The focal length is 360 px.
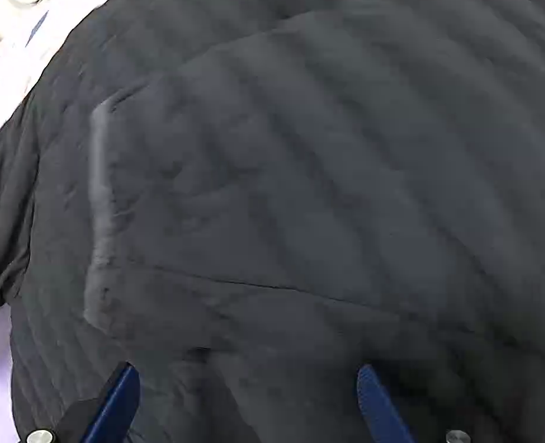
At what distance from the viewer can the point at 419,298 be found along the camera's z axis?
10.2 centimetres

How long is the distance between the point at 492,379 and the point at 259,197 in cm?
10.1

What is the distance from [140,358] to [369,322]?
0.102 metres

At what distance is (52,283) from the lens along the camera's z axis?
0.191 m

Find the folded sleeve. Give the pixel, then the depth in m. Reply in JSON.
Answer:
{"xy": [307, 170], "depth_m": 0.126}

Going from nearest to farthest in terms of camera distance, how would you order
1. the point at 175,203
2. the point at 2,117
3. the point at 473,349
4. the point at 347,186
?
the point at 473,349
the point at 347,186
the point at 175,203
the point at 2,117

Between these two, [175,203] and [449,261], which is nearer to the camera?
[449,261]

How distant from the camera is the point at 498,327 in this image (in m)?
0.089

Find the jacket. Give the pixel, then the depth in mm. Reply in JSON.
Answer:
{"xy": [454, 359], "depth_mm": 93}

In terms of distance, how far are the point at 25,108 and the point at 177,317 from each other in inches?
8.83

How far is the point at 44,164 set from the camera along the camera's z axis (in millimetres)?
217

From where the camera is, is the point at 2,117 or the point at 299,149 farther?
the point at 2,117

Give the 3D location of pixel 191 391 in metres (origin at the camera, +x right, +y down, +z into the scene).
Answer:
(-0.032, 0.068, 0.131)

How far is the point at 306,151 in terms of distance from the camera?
0.127 metres

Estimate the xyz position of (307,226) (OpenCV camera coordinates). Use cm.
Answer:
(1.2, 0.1, 12.3)

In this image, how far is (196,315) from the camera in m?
0.135

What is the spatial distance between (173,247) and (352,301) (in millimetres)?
77

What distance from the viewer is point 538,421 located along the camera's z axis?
0.245 ft

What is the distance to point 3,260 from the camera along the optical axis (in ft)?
0.724
